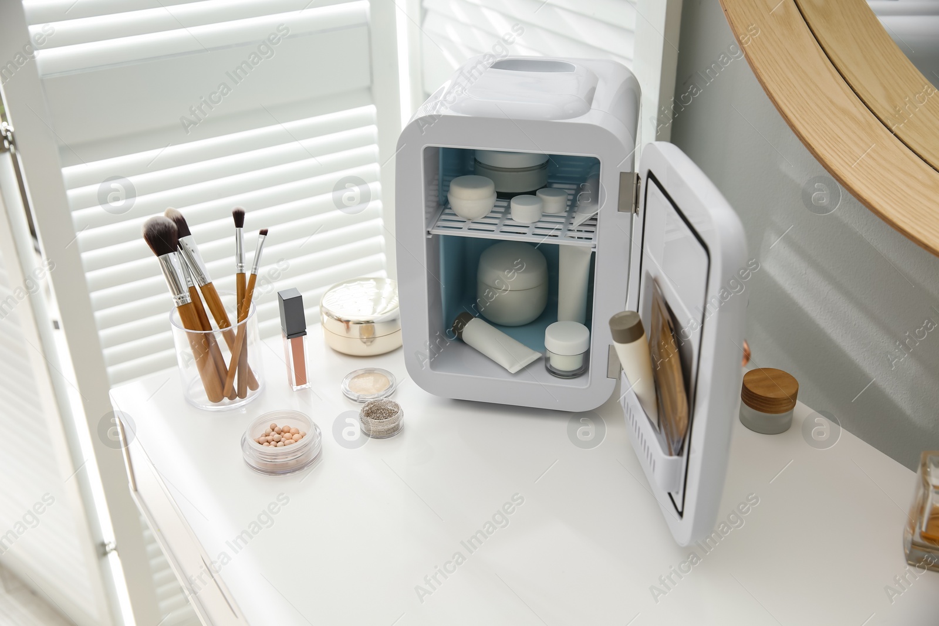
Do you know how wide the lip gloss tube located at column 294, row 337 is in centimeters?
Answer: 1.9 cm
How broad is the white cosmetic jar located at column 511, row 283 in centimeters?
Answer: 7.4 cm
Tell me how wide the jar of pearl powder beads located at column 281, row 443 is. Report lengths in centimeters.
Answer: 6.5 cm
